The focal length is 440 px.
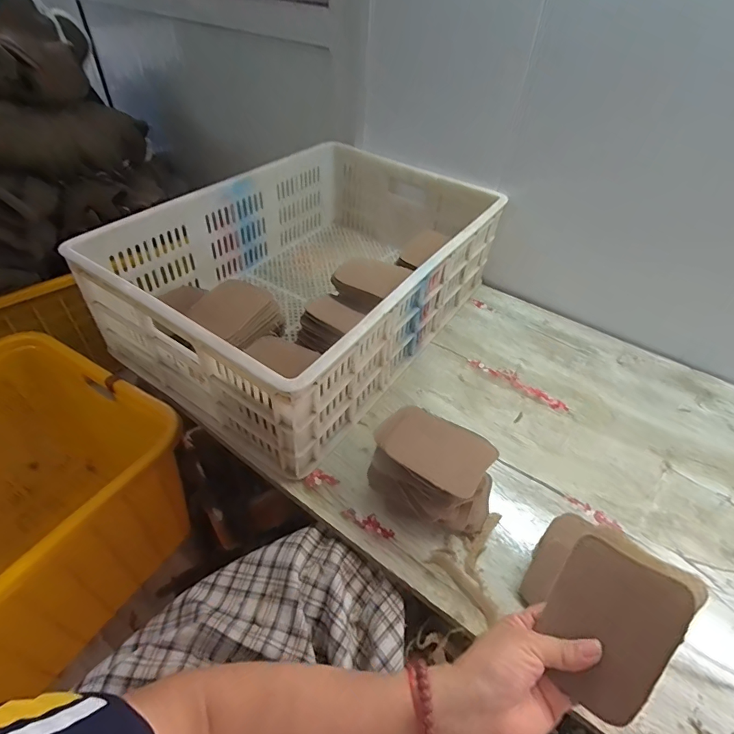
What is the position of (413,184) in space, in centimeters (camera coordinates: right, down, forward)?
(9.6, -37.7, 89.9)

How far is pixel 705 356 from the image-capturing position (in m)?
0.77

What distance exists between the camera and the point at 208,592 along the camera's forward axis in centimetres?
48.5

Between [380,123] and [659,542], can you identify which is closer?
[659,542]

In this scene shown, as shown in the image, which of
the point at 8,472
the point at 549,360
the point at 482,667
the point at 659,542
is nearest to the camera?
the point at 482,667

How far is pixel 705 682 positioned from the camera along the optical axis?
435 mm

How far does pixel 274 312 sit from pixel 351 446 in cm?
22.7

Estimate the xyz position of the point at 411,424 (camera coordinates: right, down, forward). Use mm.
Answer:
(53, 69, 524)

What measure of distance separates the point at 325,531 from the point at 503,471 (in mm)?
249

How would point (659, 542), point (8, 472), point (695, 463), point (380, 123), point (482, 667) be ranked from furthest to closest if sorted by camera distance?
point (8, 472), point (380, 123), point (695, 463), point (659, 542), point (482, 667)

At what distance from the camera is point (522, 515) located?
1.809ft

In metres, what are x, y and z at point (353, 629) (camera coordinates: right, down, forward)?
(-0.014, 0.285, 0.474)

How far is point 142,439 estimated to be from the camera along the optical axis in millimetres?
1243

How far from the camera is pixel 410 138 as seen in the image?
101.4 centimetres

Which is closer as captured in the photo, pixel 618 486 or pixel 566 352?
pixel 618 486

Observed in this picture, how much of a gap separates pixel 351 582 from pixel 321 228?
820mm

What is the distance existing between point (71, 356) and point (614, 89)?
1.25 metres

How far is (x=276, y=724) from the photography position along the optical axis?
0.30m

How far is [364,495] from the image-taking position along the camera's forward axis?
559mm

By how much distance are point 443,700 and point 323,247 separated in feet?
2.91

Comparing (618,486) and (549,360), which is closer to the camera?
(618,486)

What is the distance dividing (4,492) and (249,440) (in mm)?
933

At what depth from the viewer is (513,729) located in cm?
30.7
